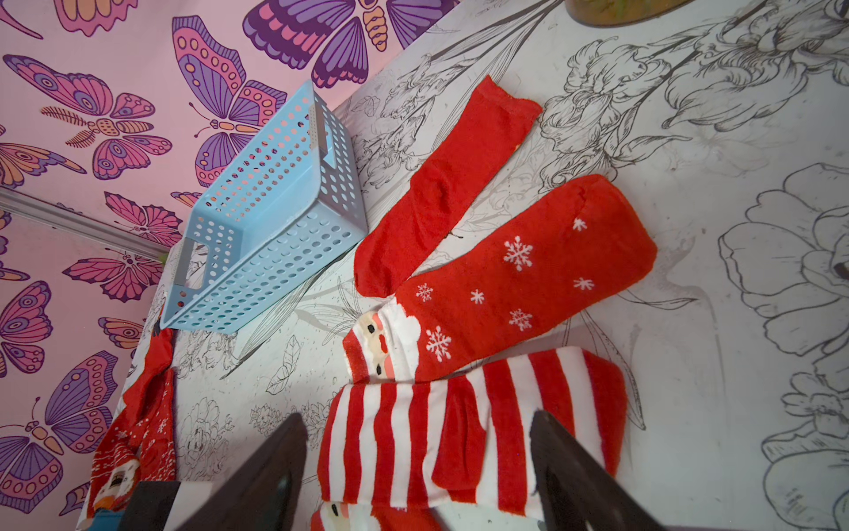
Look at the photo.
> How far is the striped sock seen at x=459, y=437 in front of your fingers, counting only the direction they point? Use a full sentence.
The gripper's remaining advance to be level with the striped sock seen at x=459, y=437 is 65 millimeters.
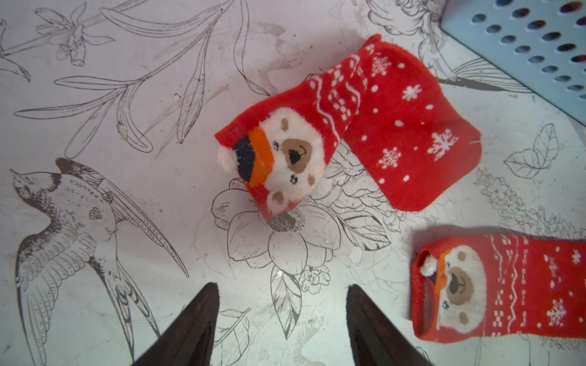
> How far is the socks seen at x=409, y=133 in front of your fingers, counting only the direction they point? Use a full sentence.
The gripper's remaining advance to be level with the socks seen at x=409, y=133 is 90 millimeters.
